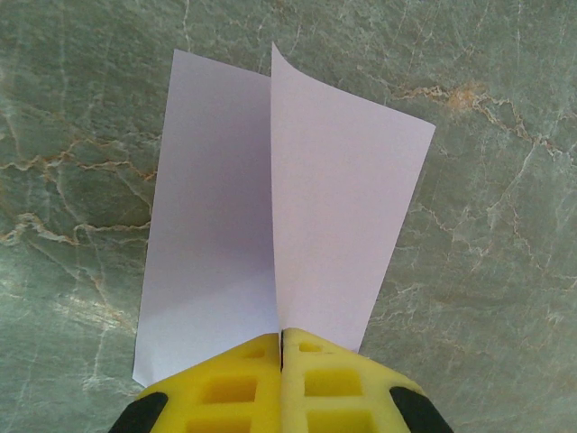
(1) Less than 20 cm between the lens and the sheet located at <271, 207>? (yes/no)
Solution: Yes
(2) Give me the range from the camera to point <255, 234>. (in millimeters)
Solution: 117 mm
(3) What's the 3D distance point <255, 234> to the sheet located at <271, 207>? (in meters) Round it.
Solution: 0.01 m
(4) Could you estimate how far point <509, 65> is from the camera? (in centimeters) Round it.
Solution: 14 cm
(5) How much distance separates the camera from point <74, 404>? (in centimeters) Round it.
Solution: 11 cm
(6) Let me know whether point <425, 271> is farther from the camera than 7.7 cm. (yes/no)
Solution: Yes
